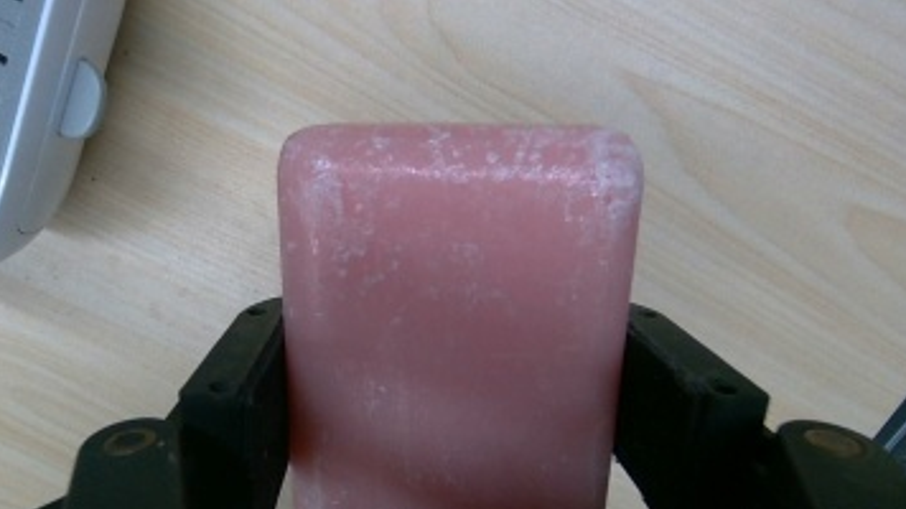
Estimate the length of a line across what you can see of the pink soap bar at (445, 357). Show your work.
Actual size ~ 4.8 cm
Endpoints: (288, 357), (619, 357)
Size in pixels = 619 - 288 = 331 px
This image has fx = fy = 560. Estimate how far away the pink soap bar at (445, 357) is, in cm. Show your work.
Distance from the camera = focal length * actual size / size in pixels = 560 * 4.8 / 331 = 8.1 cm
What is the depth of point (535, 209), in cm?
7.4
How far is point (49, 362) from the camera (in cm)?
20.8
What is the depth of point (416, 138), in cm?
7.4
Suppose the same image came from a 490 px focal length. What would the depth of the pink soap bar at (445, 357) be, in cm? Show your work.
Distance from the camera = focal length * actual size / size in pixels = 490 * 4.8 / 331 = 7.1 cm
